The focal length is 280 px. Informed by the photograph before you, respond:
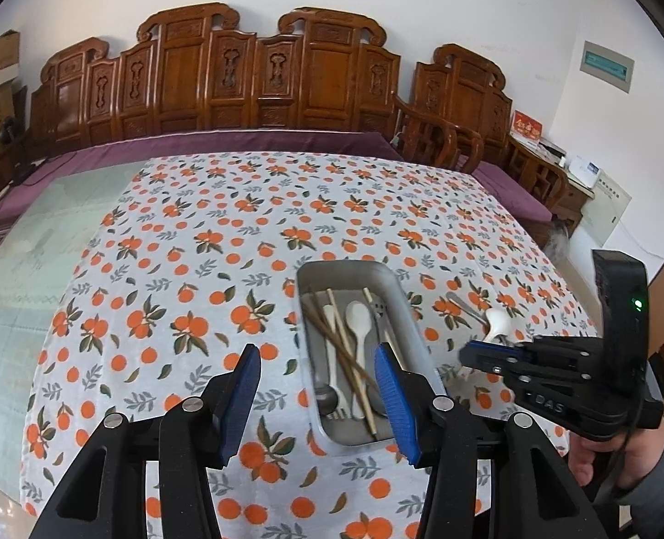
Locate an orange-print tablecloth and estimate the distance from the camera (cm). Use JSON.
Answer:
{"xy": [209, 242], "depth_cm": 40.7}

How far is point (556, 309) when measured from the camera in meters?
0.44

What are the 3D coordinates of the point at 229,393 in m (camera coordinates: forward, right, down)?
(0.081, -0.033, 0.040)

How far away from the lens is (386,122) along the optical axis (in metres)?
1.29

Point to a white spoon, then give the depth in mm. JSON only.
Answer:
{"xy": [358, 320], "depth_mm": 328}

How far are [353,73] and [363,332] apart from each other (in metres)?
1.31

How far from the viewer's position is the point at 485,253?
51.7 cm

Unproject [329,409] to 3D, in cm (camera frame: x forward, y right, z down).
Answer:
(24.9, -0.1, 13.6)

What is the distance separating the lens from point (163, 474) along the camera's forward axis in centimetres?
4.3

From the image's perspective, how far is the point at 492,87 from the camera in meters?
1.23

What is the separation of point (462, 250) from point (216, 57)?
131.5 centimetres

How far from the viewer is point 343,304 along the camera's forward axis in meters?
0.36

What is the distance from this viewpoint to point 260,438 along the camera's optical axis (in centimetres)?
22.7

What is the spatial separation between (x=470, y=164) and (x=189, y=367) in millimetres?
1053

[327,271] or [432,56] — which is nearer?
[327,271]

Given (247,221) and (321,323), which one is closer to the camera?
(321,323)

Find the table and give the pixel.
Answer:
(35, 261)

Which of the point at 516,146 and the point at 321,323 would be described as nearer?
the point at 321,323

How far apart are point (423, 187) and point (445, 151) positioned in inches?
12.46

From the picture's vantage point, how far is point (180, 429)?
60 millimetres

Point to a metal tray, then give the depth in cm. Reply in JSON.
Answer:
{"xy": [400, 315], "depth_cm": 32.8}
